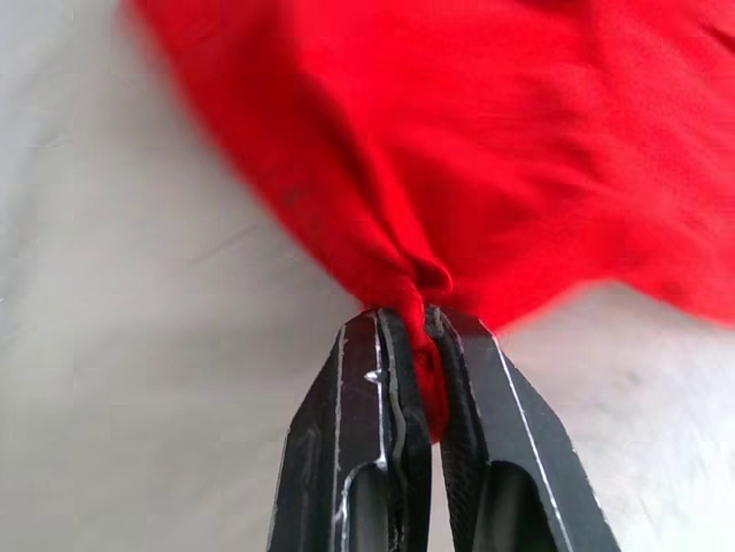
What distance is there between pixel [400, 297] and pixel [702, 373] (inches)? 4.4
What is the depth separation between pixel [400, 297] and pixel [702, 373], the farther of the two (inches)? 1.9
Distance of pixel [500, 144] from the lens (inches)? 4.6
